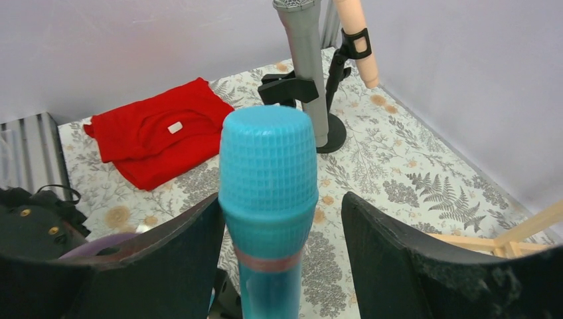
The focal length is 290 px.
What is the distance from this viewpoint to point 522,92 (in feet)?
1.618

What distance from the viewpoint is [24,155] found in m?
0.521

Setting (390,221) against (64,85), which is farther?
(64,85)

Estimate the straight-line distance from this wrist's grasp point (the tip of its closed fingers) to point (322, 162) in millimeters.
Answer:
431

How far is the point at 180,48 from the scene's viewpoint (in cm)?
63.8

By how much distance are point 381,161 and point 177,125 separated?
0.415 meters

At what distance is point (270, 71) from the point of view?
735 mm

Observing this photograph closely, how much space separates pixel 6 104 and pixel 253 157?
0.683m

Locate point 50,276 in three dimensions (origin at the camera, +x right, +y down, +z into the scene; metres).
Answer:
(-0.036, 0.018, 0.044)

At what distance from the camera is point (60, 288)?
4.6cm

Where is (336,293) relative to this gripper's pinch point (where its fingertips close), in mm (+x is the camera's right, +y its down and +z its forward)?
(78, 176, 278)

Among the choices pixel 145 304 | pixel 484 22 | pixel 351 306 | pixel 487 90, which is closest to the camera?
pixel 145 304

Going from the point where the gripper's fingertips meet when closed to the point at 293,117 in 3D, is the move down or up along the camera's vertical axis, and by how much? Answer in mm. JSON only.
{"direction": "up", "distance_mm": 36}

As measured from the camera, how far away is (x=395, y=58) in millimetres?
688

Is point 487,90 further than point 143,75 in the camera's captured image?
No

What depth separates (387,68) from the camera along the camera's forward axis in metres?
0.720

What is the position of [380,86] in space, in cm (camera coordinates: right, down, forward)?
(24.9, -19.8, 74.4)

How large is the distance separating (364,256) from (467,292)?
5.9 centimetres

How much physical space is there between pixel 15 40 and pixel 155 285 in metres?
0.632

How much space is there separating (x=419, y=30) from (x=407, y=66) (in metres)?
0.083

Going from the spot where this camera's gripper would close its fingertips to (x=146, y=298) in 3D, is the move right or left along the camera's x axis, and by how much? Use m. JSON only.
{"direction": "left", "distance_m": 0.032}

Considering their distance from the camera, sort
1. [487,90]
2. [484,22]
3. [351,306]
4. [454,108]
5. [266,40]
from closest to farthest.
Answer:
[351,306] < [484,22] < [487,90] < [454,108] < [266,40]

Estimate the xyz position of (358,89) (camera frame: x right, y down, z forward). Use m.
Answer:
(0.186, -0.185, 0.721)

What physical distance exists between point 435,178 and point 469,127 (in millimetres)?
139

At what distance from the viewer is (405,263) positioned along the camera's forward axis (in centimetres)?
7.1

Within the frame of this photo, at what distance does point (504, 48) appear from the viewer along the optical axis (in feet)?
1.605

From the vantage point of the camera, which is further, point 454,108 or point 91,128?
point 454,108
